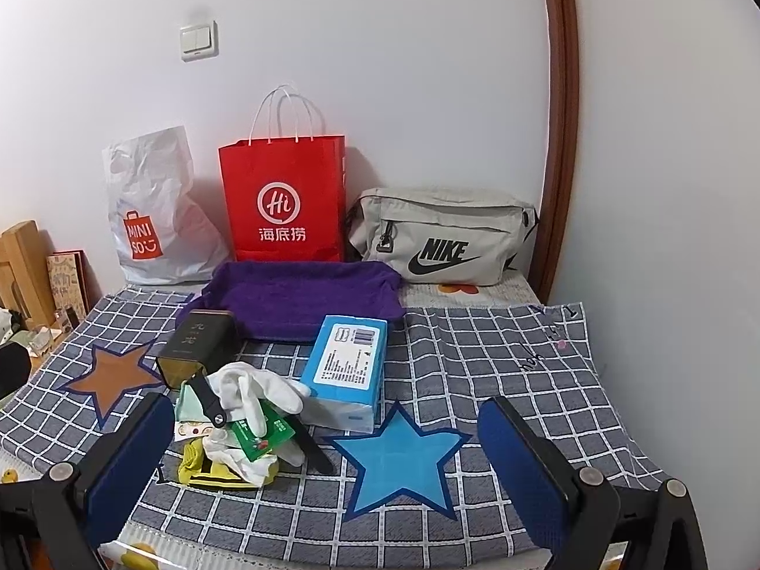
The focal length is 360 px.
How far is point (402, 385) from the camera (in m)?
0.462
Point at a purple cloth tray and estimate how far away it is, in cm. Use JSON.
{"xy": [302, 300], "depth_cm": 64.8}
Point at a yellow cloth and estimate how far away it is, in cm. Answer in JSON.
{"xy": [209, 471], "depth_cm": 34.1}
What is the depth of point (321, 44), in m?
0.611
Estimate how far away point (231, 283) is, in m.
0.698
